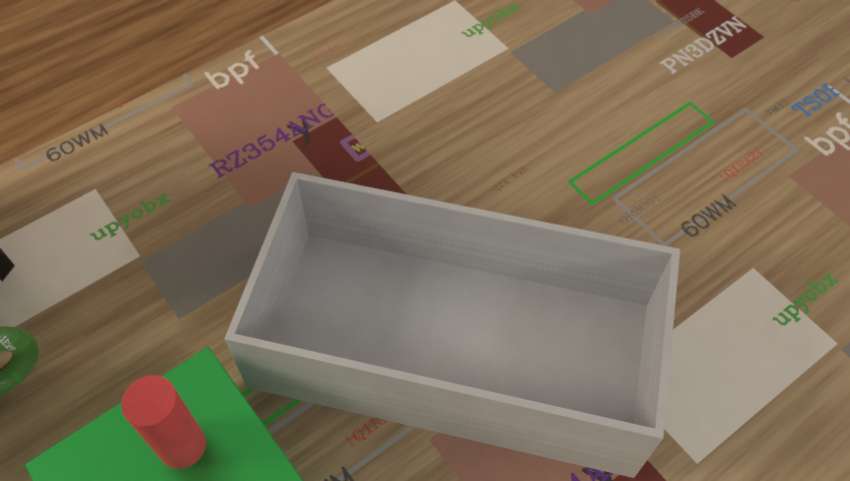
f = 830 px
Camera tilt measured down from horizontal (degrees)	58
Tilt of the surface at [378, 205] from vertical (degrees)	0
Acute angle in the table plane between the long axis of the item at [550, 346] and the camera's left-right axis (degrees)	14
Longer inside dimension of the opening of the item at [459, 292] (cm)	16.4
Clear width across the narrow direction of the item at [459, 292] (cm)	7.8
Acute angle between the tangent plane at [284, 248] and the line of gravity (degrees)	0
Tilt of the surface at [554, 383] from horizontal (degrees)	0
